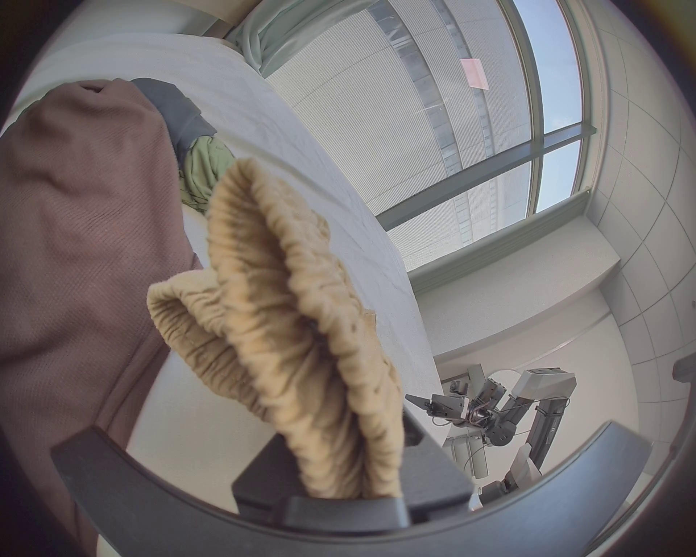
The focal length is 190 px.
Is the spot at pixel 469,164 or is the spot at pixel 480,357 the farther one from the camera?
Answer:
The spot at pixel 480,357.
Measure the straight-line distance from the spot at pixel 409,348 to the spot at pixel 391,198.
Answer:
4.0 ft.
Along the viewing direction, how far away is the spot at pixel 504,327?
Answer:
5.2 ft.
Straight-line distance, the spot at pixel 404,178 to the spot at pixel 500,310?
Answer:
5.5 ft.
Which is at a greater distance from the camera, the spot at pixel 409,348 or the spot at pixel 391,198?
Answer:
The spot at pixel 391,198.
